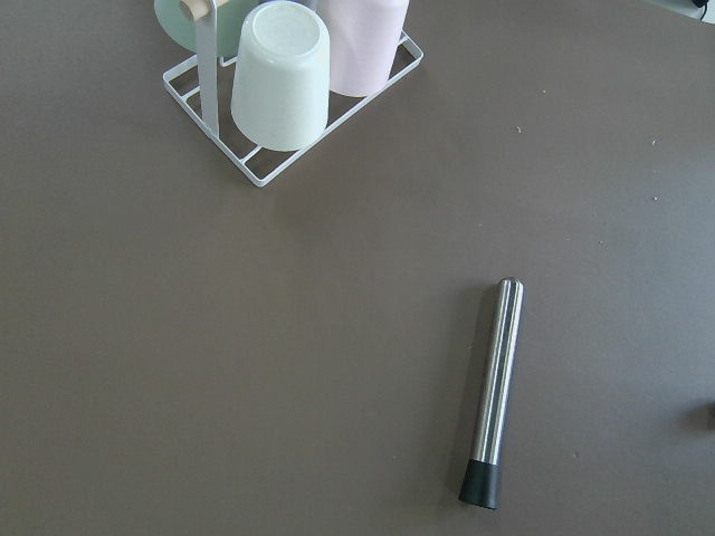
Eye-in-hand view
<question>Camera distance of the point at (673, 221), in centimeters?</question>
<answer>I'd say 58.5 centimeters.</answer>
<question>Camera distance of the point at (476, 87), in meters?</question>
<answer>Maybe 0.565 meters.</answer>
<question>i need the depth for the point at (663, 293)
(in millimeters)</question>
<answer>It's roughly 558 millimeters from the lens.</answer>
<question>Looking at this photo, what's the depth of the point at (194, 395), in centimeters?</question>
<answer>Estimated at 42.3 centimeters.</answer>
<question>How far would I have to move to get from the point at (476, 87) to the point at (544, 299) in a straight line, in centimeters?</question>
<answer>Around 24.0 centimeters, point to point.</answer>
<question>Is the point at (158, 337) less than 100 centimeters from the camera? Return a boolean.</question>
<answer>True</answer>
